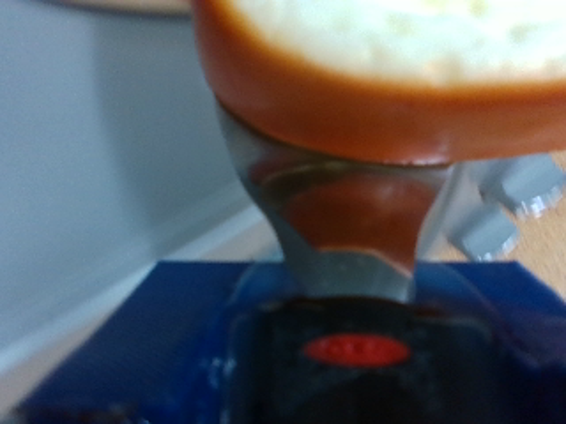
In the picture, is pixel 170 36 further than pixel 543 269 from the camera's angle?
No

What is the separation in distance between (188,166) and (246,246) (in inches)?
1.18

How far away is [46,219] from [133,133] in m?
0.04

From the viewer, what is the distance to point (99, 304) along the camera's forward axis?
153mm

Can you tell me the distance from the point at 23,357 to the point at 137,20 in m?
0.11

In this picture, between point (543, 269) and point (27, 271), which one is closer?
point (27, 271)

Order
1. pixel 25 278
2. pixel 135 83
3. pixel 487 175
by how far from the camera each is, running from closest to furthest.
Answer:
pixel 25 278 < pixel 135 83 < pixel 487 175

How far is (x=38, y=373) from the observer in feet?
0.50

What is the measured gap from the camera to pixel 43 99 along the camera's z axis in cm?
16.8

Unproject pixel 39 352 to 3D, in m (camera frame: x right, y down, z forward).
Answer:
(-0.069, 0.039, 0.149)

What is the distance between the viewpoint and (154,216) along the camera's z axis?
0.16 metres

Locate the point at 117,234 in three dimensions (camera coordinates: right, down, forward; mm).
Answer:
(-50, 7, 156)

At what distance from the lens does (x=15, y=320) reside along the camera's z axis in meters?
0.15

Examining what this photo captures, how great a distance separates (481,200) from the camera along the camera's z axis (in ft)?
0.89

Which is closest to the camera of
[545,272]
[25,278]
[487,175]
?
[25,278]

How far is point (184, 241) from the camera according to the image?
0.515ft

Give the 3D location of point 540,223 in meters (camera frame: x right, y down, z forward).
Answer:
(0.207, 0.010, 0.454)

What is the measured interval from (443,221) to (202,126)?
0.483ft

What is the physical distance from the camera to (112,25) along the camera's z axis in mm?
177

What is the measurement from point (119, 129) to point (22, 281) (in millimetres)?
52

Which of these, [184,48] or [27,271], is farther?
[184,48]

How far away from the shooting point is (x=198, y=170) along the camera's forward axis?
16.3 centimetres
